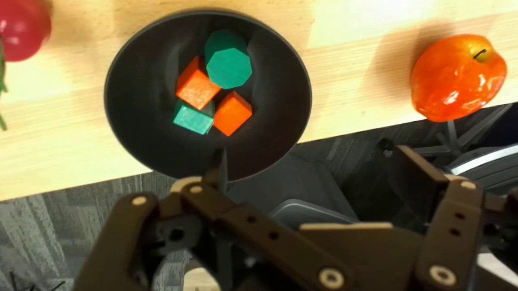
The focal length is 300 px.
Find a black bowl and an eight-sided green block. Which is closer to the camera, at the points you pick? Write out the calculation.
Black bowl: pixel (168, 148), depth ≈ 29.8 cm
Eight-sided green block: pixel (227, 60), depth ≈ 24.7 cm
Comparison: 24.7 < 29.8
Closer: eight-sided green block
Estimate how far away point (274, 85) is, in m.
0.293
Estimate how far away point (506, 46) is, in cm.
32.9
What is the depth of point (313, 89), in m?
0.329
